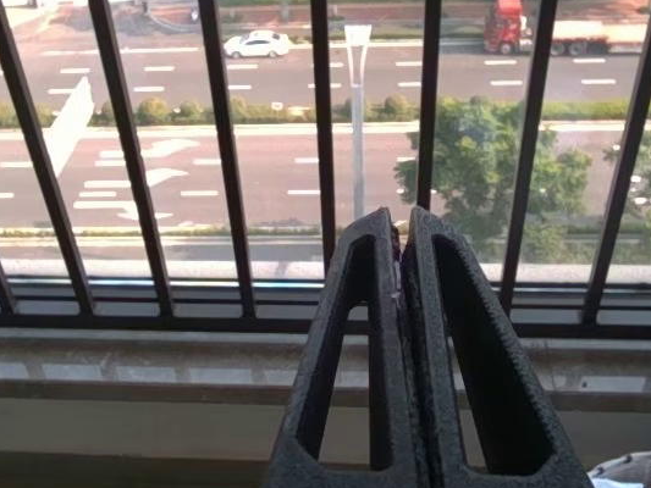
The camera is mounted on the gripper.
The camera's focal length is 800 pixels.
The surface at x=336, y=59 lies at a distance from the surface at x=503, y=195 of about 267mm.
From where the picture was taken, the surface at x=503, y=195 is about 968mm away.
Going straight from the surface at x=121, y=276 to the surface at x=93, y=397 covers 166mm.
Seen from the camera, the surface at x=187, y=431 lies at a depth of 1067mm.
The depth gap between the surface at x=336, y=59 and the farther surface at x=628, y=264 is 158mm.
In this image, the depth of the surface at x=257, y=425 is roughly 1056mm.
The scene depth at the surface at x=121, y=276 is 1086mm.
